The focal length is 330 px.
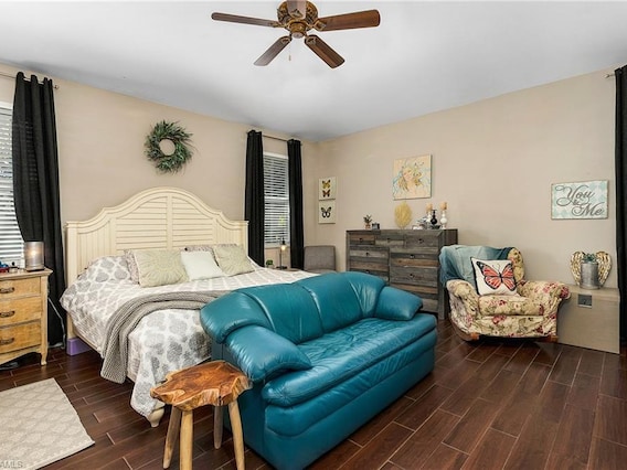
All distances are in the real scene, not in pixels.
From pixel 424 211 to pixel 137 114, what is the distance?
398cm

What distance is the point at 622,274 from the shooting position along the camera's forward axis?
3124 mm

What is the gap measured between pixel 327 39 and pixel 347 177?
300 centimetres

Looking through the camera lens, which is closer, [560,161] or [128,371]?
[128,371]

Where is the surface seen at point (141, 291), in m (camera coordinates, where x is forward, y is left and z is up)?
(2.90, 1.48, -0.49)

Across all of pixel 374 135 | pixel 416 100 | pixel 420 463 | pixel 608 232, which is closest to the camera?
pixel 420 463

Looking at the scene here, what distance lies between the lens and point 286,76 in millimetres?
3544

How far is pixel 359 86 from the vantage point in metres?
3.78

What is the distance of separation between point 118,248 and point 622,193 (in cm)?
530

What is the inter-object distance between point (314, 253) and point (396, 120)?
101 inches

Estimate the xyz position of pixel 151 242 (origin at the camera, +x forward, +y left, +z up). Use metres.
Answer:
(4.02, 1.94, -0.09)

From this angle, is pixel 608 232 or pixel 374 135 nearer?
pixel 608 232

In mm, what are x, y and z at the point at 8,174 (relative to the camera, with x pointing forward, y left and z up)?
(3329, 2979, 589)

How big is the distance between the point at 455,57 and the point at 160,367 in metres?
3.57

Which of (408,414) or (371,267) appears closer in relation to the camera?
(408,414)

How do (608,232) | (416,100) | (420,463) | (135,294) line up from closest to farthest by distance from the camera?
(420,463), (135,294), (608,232), (416,100)

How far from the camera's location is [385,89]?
3.86 metres

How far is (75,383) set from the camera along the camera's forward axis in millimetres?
2671

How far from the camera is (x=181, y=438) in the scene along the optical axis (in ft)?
4.78

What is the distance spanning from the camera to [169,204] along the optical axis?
13.7ft

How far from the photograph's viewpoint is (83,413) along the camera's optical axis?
87.8 inches

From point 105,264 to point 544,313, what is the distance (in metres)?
4.33

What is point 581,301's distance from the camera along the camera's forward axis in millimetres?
3088
